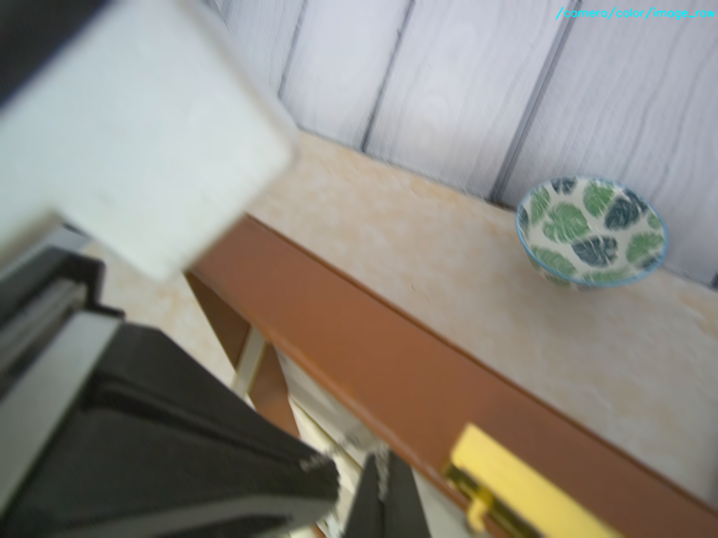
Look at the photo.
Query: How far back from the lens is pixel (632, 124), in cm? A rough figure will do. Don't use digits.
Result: twenty-four centimetres
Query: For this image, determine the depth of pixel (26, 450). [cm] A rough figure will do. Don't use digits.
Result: five centimetres
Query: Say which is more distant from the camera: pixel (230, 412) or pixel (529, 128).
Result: pixel (529, 128)
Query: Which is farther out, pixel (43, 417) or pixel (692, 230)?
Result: pixel (692, 230)
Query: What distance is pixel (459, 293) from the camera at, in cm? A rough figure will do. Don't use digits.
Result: thirty-one centimetres
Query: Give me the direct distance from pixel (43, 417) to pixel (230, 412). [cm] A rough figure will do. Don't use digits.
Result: three centimetres
